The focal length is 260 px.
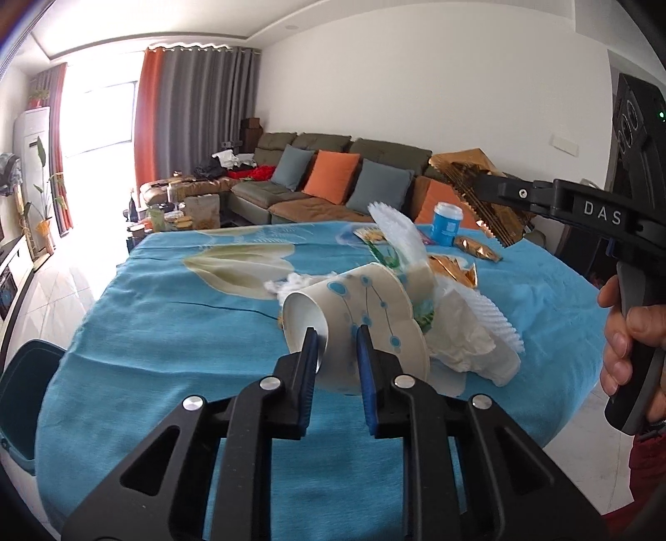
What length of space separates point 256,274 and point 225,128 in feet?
12.544

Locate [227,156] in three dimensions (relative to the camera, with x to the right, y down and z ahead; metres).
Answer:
(-1.284, -1.331, 2.635)

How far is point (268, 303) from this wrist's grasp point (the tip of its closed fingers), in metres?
0.143

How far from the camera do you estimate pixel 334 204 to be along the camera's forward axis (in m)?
1.859

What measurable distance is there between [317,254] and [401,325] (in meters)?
0.256

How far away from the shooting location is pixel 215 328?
8.32 inches

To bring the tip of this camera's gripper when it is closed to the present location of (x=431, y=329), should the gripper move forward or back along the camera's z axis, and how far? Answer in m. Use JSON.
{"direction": "forward", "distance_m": 0.062}

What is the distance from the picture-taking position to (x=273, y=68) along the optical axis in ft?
8.953

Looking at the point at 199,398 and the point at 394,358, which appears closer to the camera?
the point at 199,398

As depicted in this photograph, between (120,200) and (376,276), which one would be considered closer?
(376,276)

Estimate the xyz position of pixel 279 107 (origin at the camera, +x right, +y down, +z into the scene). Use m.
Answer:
(-0.749, -2.153, 2.860)

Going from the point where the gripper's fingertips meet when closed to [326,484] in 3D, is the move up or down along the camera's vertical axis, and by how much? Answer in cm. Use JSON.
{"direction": "down", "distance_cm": 8.8}

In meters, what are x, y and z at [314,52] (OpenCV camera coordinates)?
(-0.239, -2.531, 2.183)

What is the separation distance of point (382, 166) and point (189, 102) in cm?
296.8

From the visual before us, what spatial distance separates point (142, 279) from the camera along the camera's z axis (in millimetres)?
251

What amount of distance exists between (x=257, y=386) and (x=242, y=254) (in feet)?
0.965

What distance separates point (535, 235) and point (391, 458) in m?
1.691

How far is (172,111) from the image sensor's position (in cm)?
244.1

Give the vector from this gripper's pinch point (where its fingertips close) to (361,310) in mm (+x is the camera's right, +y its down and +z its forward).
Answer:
(12, -15, -13)

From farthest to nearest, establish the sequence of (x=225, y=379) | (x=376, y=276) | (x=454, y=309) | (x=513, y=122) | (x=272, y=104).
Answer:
(x=272, y=104), (x=513, y=122), (x=454, y=309), (x=225, y=379), (x=376, y=276)

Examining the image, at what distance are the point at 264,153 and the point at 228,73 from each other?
167.0 cm

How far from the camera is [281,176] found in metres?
2.241

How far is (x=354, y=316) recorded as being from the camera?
0.113 m

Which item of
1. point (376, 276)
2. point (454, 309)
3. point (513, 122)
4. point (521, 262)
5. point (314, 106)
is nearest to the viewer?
point (376, 276)

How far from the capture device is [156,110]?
2258mm

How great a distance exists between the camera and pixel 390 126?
1.898 meters

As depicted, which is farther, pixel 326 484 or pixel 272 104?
pixel 272 104
